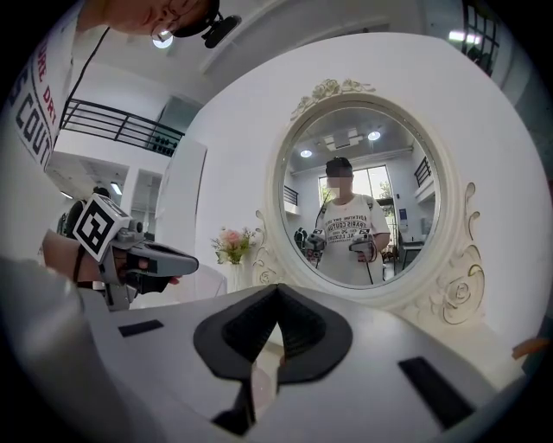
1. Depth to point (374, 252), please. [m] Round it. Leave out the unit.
0.27
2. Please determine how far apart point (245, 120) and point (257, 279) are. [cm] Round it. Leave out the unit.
85
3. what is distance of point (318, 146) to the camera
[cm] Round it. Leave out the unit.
39
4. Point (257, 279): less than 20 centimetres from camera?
No
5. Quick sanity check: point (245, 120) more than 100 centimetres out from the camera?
No
